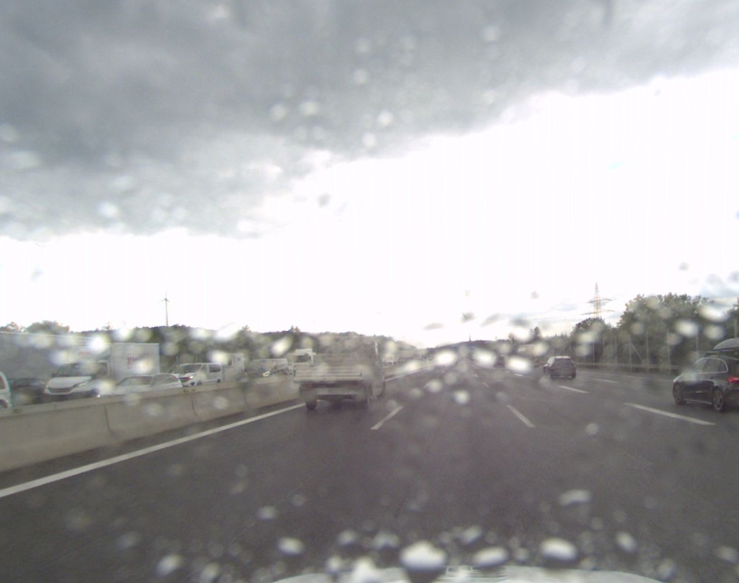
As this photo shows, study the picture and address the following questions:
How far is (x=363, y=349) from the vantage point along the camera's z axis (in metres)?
17.8

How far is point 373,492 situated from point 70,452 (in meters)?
6.44

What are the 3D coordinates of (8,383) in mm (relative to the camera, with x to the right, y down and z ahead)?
(-13448, 3609, 23406)

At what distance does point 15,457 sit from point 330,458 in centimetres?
472

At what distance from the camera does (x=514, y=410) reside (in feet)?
50.6

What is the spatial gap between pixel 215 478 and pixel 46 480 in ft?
7.58

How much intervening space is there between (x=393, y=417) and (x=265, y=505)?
8754 mm

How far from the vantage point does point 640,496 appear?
5.34 meters

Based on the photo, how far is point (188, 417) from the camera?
14.5m

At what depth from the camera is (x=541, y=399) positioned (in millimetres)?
18891

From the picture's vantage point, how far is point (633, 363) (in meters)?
55.3

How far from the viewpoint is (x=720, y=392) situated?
1310cm

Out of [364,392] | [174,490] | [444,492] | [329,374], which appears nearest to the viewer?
[444,492]

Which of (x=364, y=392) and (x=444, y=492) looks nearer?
(x=444, y=492)

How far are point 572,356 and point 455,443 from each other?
100ft

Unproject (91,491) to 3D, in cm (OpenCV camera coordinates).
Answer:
(-323, 237, 702)

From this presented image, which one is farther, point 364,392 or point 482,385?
point 482,385

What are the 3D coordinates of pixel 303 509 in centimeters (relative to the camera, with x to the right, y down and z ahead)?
(-64, 217, 562)

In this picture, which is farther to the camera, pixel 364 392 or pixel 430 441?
pixel 364 392

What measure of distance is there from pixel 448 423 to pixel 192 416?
6599mm

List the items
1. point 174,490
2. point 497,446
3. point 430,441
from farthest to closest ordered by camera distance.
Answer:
point 430,441, point 497,446, point 174,490

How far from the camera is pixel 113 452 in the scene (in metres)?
9.97

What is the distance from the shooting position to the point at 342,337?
17.9 metres
